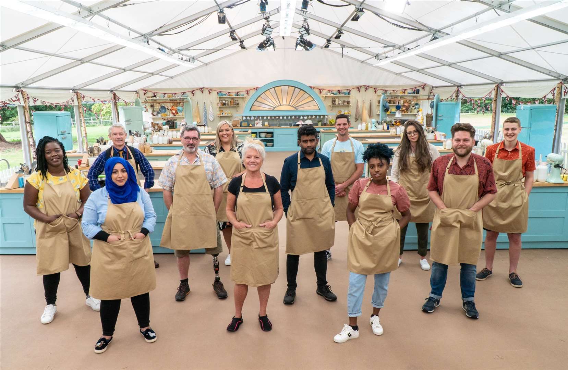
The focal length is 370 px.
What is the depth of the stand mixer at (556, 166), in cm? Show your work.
Edges: (555, 153), (554, 183)
Real span: about 34.0 cm
Apparent span = sqrt((555 - 554)^2 + (183 - 153)^2) = 30 px
Distance from the camera = focal length * real span / apparent span = 370 * 34.0 / 30 = 419.3 cm
